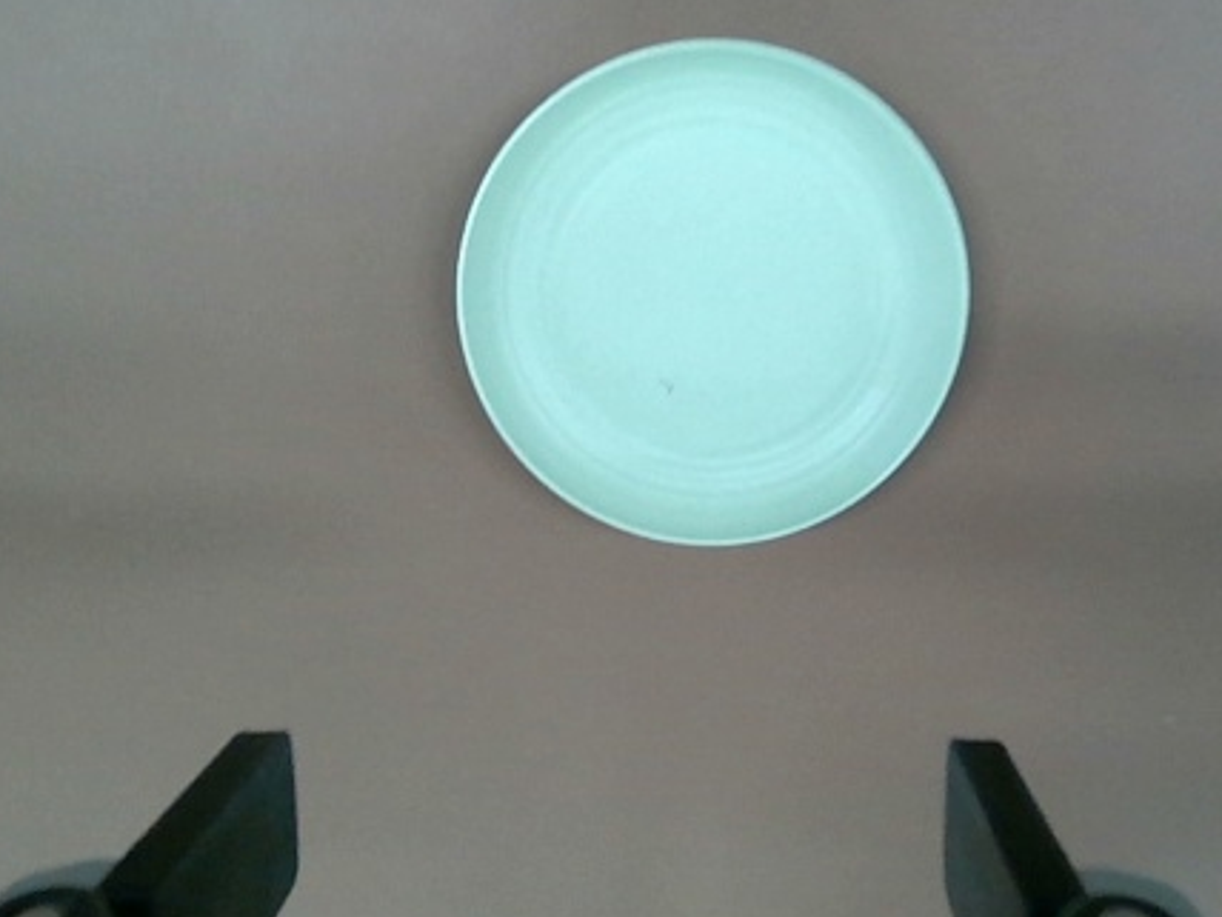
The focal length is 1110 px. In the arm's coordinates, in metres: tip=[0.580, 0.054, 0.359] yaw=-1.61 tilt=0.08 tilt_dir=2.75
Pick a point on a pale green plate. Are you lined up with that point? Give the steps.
Pale green plate: at (715, 292)
Spot straight below the gripper: (694, 341)
Gap right in the picture ≈ 0.010 m
Gap up in the picture ≈ 0.022 m
Picture right, in the arm's axes = (cos(yaw), sin(yaw)) = (cos(-1.61), sin(-1.61)) = (-0.039, -0.999)
Picture up, in the arm's axes = (-sin(yaw), cos(yaw)) = (0.999, -0.039)
Move = gap right · picture right + gap up · picture up = 0.010 · (-0.039, -0.999) + 0.022 · (0.999, -0.039) = (0.022, -0.011) m
Goal = tip + move = (0.580, 0.054) + (0.022, -0.011) = (0.602, 0.043) m
Distance to move = √(0.022² + (-0.011)²) = 0.025 m
Lined up (within 0.02 m)? 0.025 ≥ 0.02, so no
